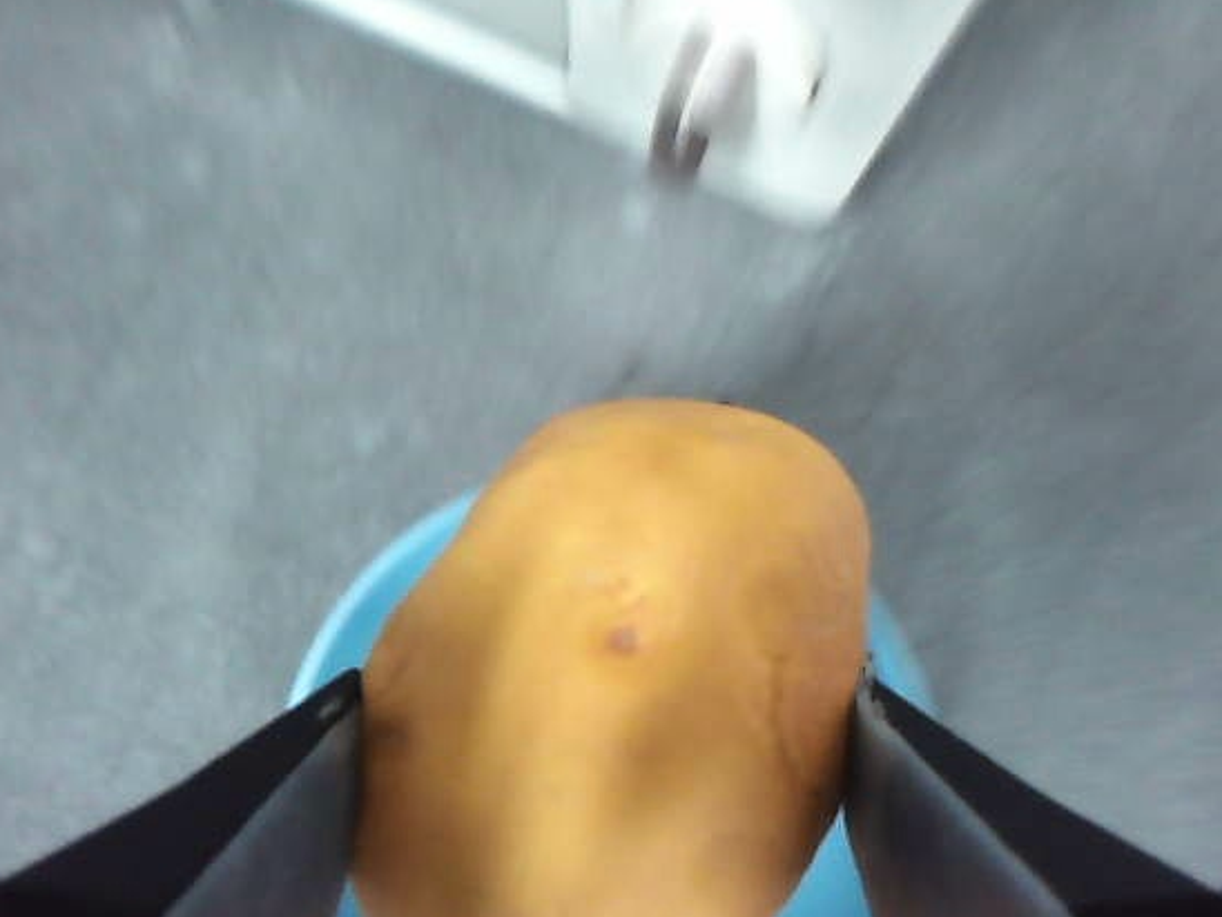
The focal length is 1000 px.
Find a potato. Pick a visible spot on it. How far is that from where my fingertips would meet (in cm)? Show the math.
Where the fingertips would meet: pixel (603, 697), depth ≈ 13.4 cm
Potato: pixel (609, 690), depth ≈ 10.1 cm
Ahead = object depth − fingertip depth = 10.1 − 13.4 = -3.3 cm
Right of the fingertips ≈ 0.1 cm
Down from the fingertips ≈ -0.7 cm
Distance = √(ahead² + right² + down²) = √((-3.3)² + 0.1² + (-0.7)²) = 3.4 cm
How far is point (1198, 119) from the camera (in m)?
0.25
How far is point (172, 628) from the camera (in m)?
0.24
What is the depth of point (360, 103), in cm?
25.2
